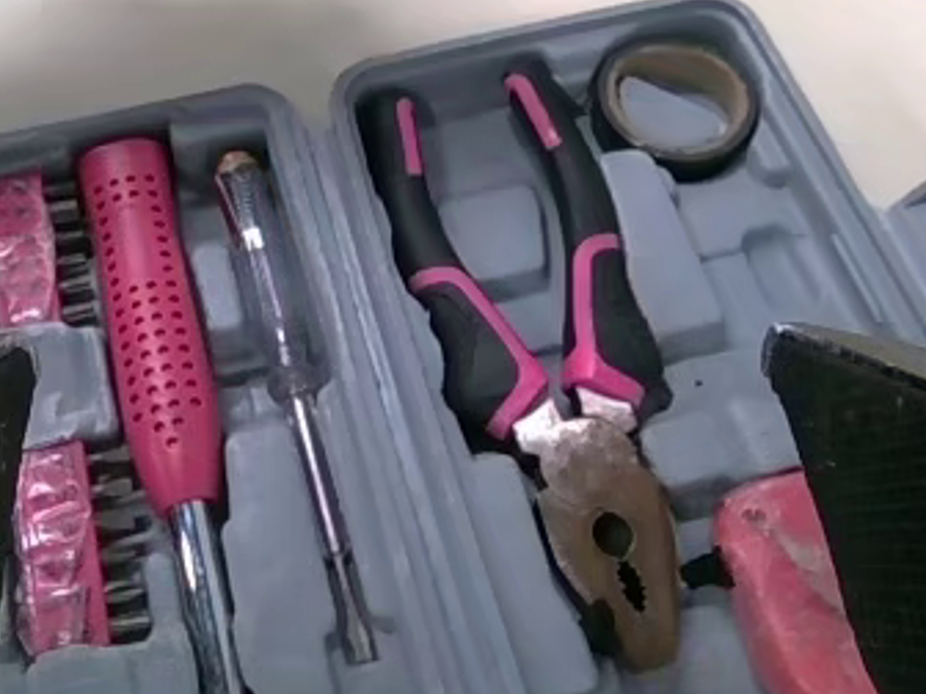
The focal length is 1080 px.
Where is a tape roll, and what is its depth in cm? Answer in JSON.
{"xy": [671, 64], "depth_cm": 29.3}
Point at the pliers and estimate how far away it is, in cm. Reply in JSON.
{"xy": [602, 499], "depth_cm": 22.9}
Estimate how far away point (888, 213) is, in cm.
25.4
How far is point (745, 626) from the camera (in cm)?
21.8
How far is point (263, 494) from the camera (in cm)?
23.7
